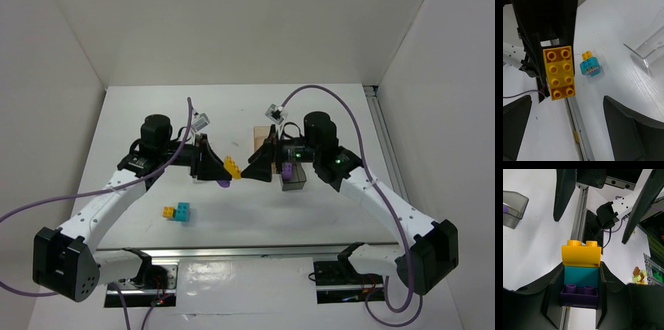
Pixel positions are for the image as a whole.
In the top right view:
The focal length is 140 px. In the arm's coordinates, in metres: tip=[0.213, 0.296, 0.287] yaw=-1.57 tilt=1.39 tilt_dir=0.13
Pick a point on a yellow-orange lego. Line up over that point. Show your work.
Yellow-orange lego: pixel (559, 72)
Spot straight below the gripper: (627, 128)
Offset right in the picture: about -0.004 m
Offset up in the picture: about 0.029 m
Picture right, in the arm's axes = (cos(yaw), sin(yaw)) = (cos(-1.57), sin(-1.57)) = (0.001, -1.000)
Picture up, in the arm's axes = (-sin(yaw), cos(yaw)) = (1.000, 0.001)
Move = offset right * picture right + offset up * picture up = -0.004 * (0.001, -1.000) + 0.029 * (1.000, 0.001) = (0.029, 0.004) m
Target = tip + move = (0.213, 0.296) + (0.029, 0.004) = (0.242, 0.300) m
Length of the move = sqrt(0.029^2 + 0.004^2) = 0.029 m
Lined up to begin with (within 0.02 m)? 0.029 >= 0.02, so no
